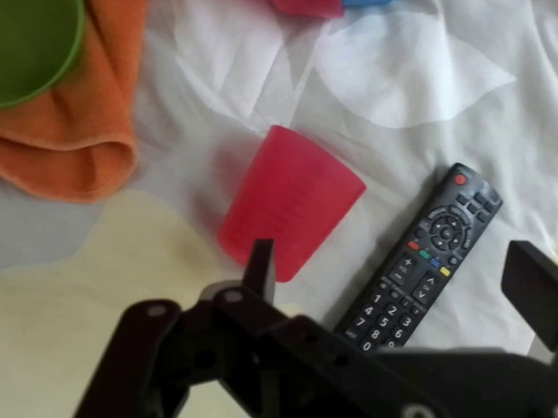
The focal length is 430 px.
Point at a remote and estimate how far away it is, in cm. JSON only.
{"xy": [378, 323], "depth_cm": 30.8}
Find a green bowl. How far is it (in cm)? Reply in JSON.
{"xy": [6, 41], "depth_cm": 27.4}
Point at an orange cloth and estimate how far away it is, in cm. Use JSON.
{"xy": [56, 144], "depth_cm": 27.0}
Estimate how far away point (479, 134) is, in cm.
34.6
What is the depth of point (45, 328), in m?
0.284
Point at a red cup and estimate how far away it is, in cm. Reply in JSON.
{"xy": [298, 193], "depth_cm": 26.1}
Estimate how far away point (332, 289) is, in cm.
32.2
